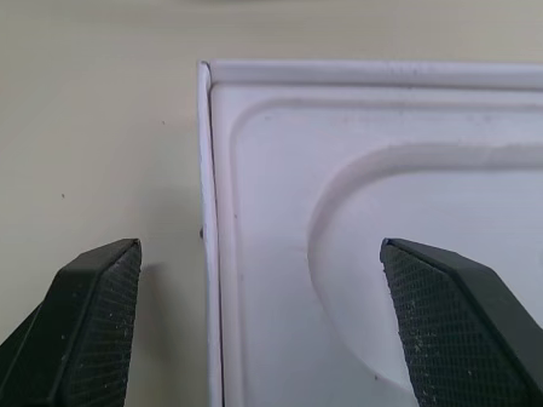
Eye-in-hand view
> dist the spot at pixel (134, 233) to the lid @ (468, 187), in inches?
3.3 in
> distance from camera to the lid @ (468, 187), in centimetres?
12.8 cm
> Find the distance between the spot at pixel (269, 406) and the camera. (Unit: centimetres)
9.1 cm
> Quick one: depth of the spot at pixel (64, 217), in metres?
0.109 m
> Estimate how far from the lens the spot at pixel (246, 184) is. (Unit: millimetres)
108 mm
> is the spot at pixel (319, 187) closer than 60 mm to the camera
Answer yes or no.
no
